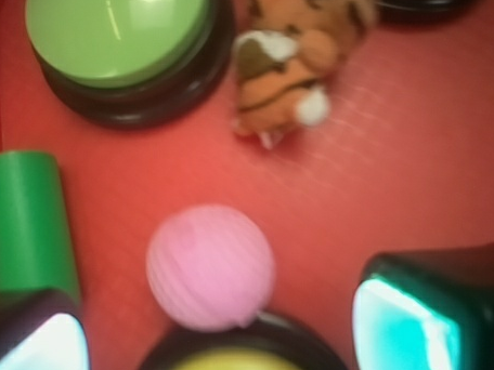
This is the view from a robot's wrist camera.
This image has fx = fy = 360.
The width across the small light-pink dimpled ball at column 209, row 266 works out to 4.1 centimetres.
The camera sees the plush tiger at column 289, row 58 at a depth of 11.9 centimetres.
